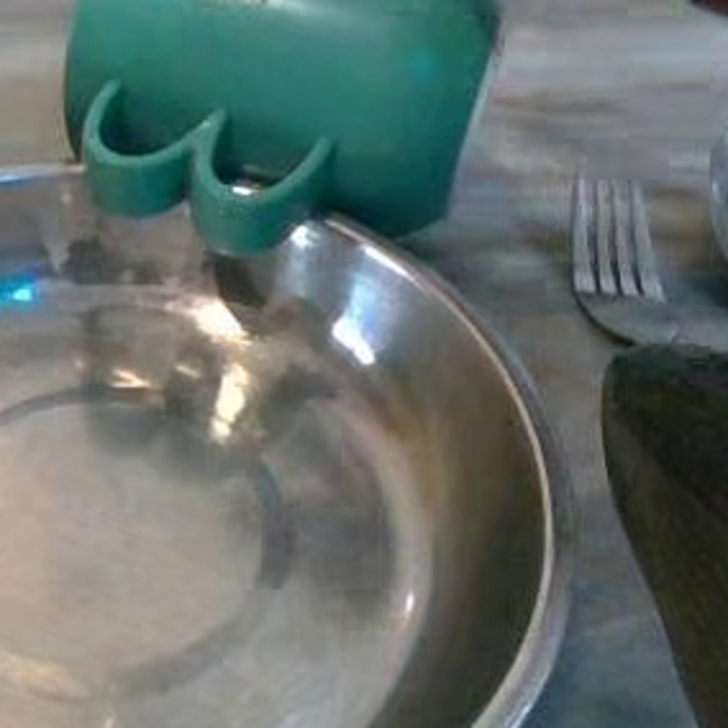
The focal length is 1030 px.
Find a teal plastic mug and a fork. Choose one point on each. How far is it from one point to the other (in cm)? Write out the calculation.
Teal plastic mug: at (278, 65), depth ~ 23.5 cm
Fork: at (613, 275), depth ~ 27.8 cm
Offset across the image ~ 10.5 cm
Depth offset = 27.8 - 23.5 = 4.3 cm
Straight-line distance = sqrt(offset across the image**2 + depth offset**2) = sqrt(10.5**2 + 4.3**2) = 11.3 cm
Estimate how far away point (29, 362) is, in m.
0.23
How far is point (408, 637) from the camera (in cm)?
18.5
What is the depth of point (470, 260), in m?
0.28
